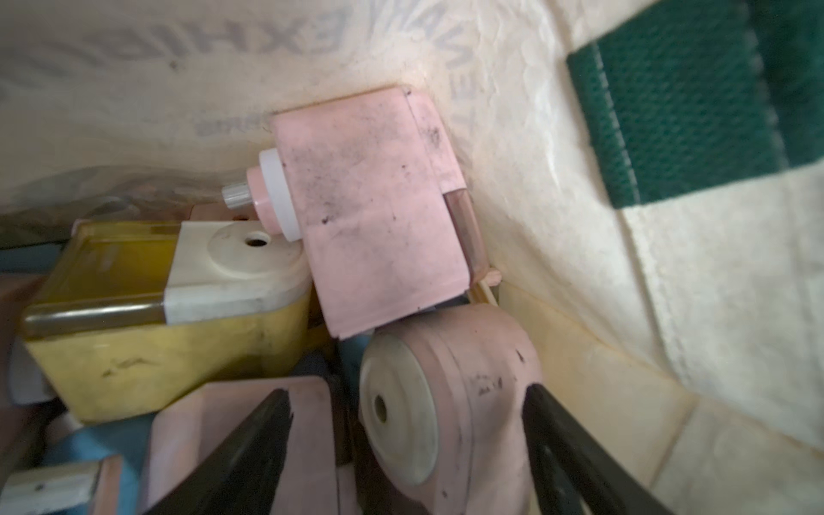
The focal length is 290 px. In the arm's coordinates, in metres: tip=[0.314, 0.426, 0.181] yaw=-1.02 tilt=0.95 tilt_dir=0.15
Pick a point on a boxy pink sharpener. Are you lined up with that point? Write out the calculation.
Boxy pink sharpener: at (375, 214)
Spot straight below the gripper: (380, 405)
Error right in the image ≈ -0.018 m
Error up in the image ≈ 0.058 m
Image right, in the arm's axes = (cos(yaw), sin(yaw)) = (cos(-1.02), sin(-1.02)) = (0.523, -0.852)
Image up, in the arm's axes = (-sin(yaw), cos(yaw)) = (0.852, 0.523)
Move = error right * image right + error up * image up = -0.018 * (0.523, -0.852) + 0.058 * (0.852, 0.523) = (0.040, 0.046) m
New position = tip + move = (0.314, 0.426) + (0.040, 0.046) = (0.354, 0.472) m
Distance to move = sqrt(0.040^2 + 0.046^2) = 0.061 m
Lined up (within 0.02 m)? 0.061 >= 0.02, so no
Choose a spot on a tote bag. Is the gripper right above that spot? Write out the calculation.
Tote bag: at (580, 232)
Spot straight below the gripper: (380, 405)
Error right in the image ≈ 0.043 m
Error up in the image ≈ 0.052 m
Image right, in the arm's axes = (cos(yaw), sin(yaw)) = (cos(-1.02), sin(-1.02)) = (0.523, -0.852)
Image up, in the arm's axes = (-sin(yaw), cos(yaw)) = (0.852, 0.523)
Move = error right * image right + error up * image up = 0.043 * (0.523, -0.852) + 0.052 * (0.852, 0.523) = (0.067, -0.009) m
New position = tip + move = (0.314, 0.426) + (0.067, -0.009) = (0.381, 0.417) m
Distance to move = sqrt(0.067^2 + (-0.009)^2) = 0.068 m
Lined up (within 0.02 m)? 0.068 >= 0.02, so no
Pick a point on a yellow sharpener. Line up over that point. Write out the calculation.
Yellow sharpener: at (147, 356)
Spot straight below the gripper: (380, 405)
Error right in the image ≈ -0.080 m
Error up in the image ≈ 0.015 m
Image right, in the arm's axes = (cos(yaw), sin(yaw)) = (cos(-1.02), sin(-1.02)) = (0.523, -0.852)
Image up, in the arm's axes = (-sin(yaw), cos(yaw)) = (0.852, 0.523)
Move = error right * image right + error up * image up = -0.080 * (0.523, -0.852) + 0.015 * (0.852, 0.523) = (-0.029, 0.076) m
New position = tip + move = (0.314, 0.426) + (-0.029, 0.076) = (0.285, 0.502) m
Distance to move = sqrt((-0.029)^2 + 0.076^2) = 0.081 m
Already lined up (within 0.02 m)? 0.081 >= 0.02, so no
